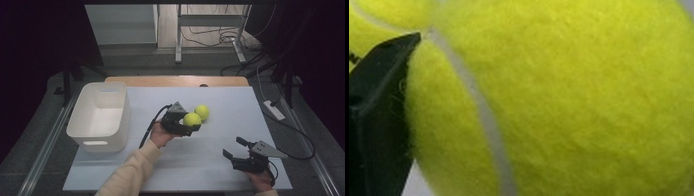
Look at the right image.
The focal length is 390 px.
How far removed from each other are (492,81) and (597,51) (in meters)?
0.021

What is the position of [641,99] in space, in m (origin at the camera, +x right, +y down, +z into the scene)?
(0.023, 0.000, 0.073)

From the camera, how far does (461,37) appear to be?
8.0 centimetres

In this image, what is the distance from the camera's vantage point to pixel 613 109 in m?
0.072

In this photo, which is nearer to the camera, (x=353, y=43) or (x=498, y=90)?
(x=498, y=90)

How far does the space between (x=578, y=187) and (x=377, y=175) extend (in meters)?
0.041

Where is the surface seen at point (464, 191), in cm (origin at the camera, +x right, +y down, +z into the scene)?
(-1.2, 2.0, 8.4)

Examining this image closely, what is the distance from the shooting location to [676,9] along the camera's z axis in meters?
0.083

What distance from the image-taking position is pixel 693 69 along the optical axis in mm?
78

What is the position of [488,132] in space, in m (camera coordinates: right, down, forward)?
(-0.006, 0.007, 0.076)

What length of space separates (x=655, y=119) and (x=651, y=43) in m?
0.015

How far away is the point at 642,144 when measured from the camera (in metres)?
0.074

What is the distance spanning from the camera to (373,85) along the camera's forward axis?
0.083m

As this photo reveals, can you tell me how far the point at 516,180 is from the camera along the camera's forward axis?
0.253 ft

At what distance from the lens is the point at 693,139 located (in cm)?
7.9

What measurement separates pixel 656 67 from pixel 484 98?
0.111 feet

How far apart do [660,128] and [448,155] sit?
1.71 inches

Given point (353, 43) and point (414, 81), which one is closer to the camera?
point (414, 81)

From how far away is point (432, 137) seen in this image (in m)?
0.085
